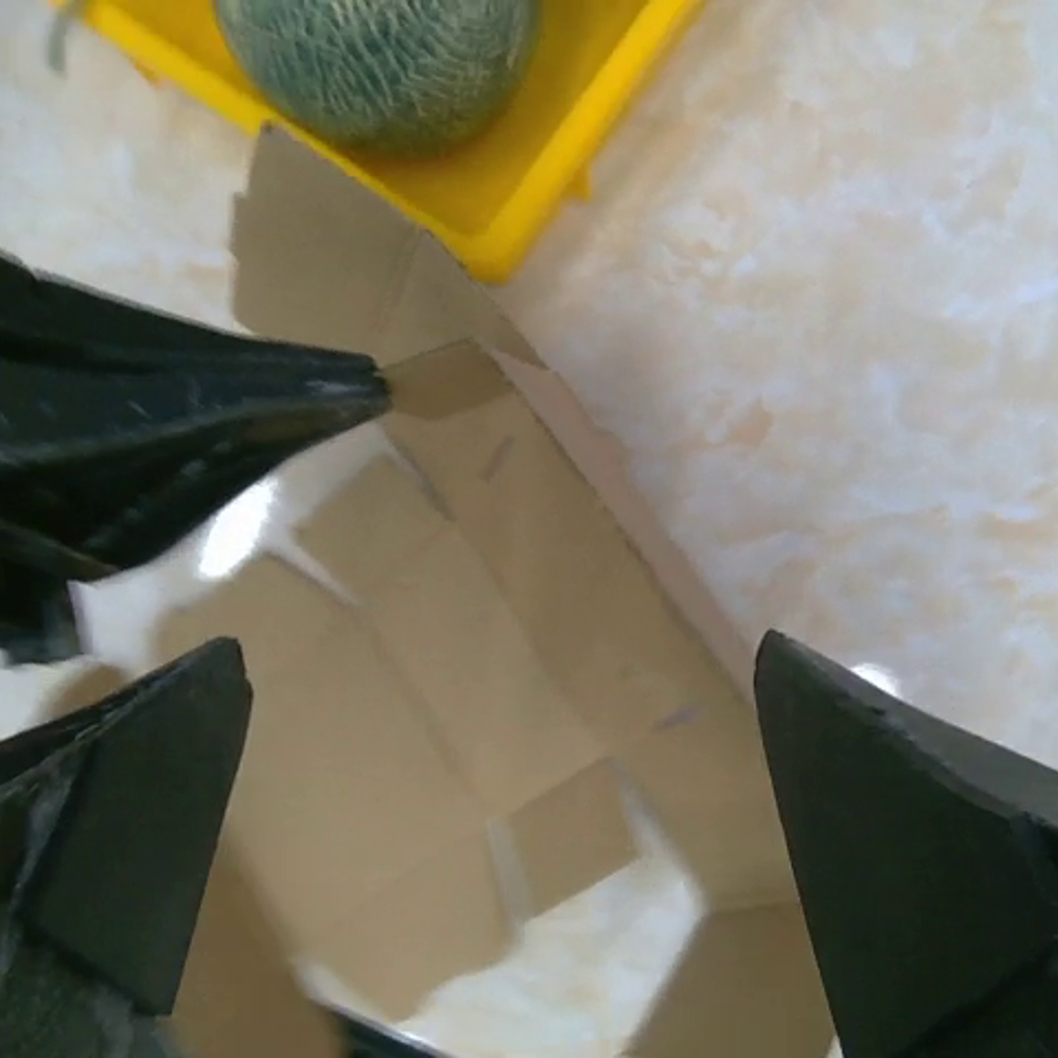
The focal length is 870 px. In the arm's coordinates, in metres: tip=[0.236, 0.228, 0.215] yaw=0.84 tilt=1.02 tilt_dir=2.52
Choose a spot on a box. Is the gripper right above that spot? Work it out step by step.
Box: pixel (492, 660)
Where the gripper would land: (584, 654)
Error right in the image ≈ -0.041 m
Error up in the image ≈ -0.003 m
Image right, in the arm's axes = (cos(yaw), sin(yaw)) = (cos(0.84), sin(0.84)) = (0.667, 0.745)
Image up, in the arm's axes = (-sin(yaw), cos(yaw)) = (-0.745, 0.667)
Move = error right × image right + error up × image up = -0.041 × (0.667, 0.745) + (-0.003) × (-0.745, 0.667) = (-0.025, -0.033) m
New position = tip + move = (0.236, 0.228) + (-0.025, -0.033) = (0.211, 0.195) m
Distance to move = √((-0.025)² + (-0.033)²) = 0.041 m
Lined up (within 0.02 m)? 0.041 ≥ 0.02, so no
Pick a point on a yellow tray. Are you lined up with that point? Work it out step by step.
Yellow tray: pixel (477, 203)
Where the gripper would land: (584, 654)
Error right in the image ≈ -0.048 m
Error up in the image ≈ 0.188 m
Image right, in the arm's axes = (cos(yaw), sin(yaw)) = (cos(0.84), sin(0.84)) = (0.667, 0.745)
Image up, in the arm's axes = (-sin(yaw), cos(yaw)) = (-0.745, 0.667)
Move = error right × image right + error up × image up = -0.048 × (0.667, 0.745) + 0.188 × (-0.745, 0.667) = (-0.172, 0.090) m
New position = tip + move = (0.236, 0.228) + (-0.172, 0.090) = (0.064, 0.318) m
Distance to move = √((-0.172)² + 0.090²) = 0.194 m
Lined up (within 0.02 m)? 0.194 ≥ 0.02, so no
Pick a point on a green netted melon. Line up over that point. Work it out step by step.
Green netted melon: pixel (375, 76)
Where the gripper would land: (584, 654)
Error right in the image ≈ -0.063 m
Error up in the image ≈ 0.188 m
Image right, in the arm's axes = (cos(yaw), sin(yaw)) = (cos(0.84), sin(0.84)) = (0.667, 0.745)
Image up, in the arm's axes = (-sin(yaw), cos(yaw)) = (-0.745, 0.667)
Move = error right × image right + error up × image up = -0.063 × (0.667, 0.745) + 0.188 × (-0.745, 0.667) = (-0.182, 0.078) m
New position = tip + move = (0.236, 0.228) + (-0.182, 0.078) = (0.054, 0.306) m
Distance to move = √((-0.182)² + 0.078²) = 0.198 m
Lined up before the move (within 0.02 m)? 0.198 ≥ 0.02, so no
